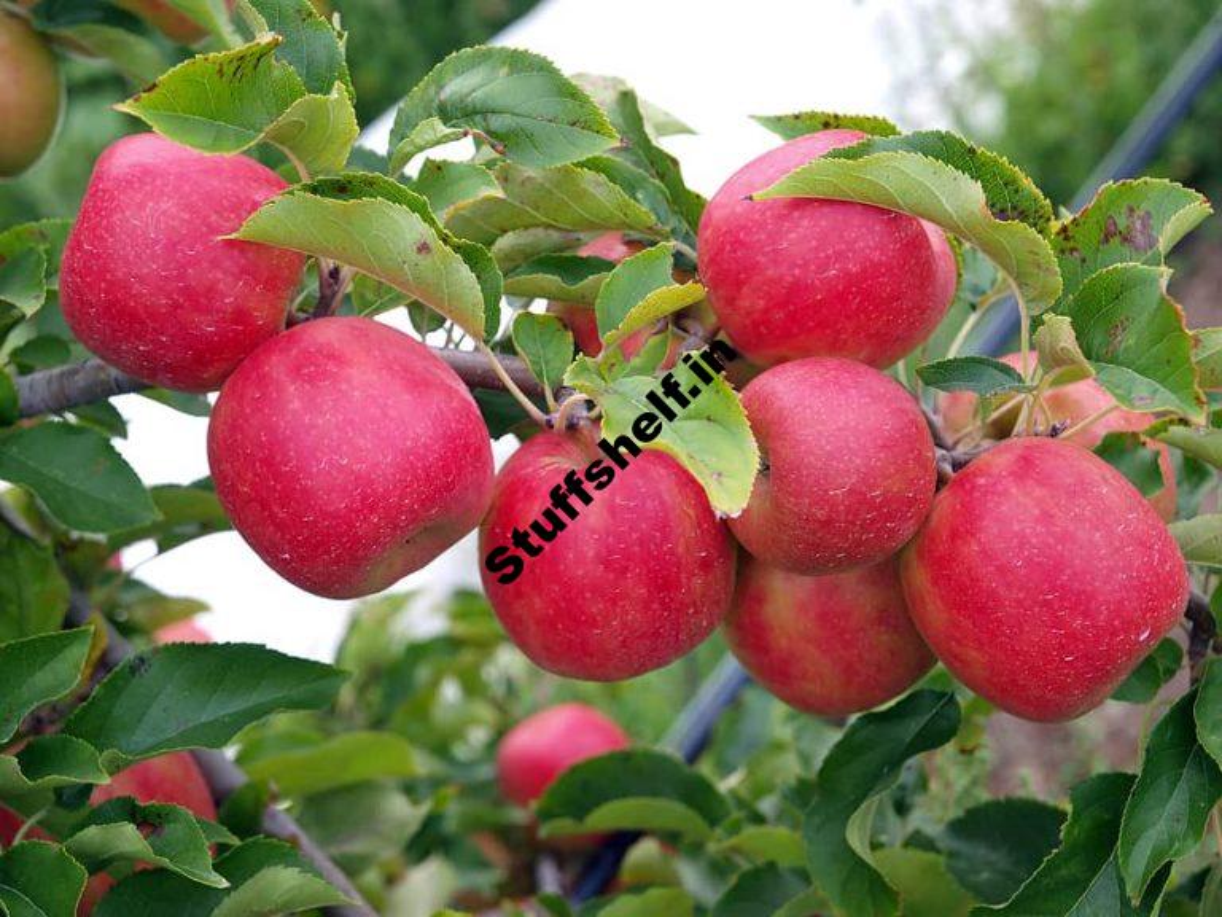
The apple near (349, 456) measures 8.0 centimetres across.
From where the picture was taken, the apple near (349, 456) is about 60.6 centimetres away.
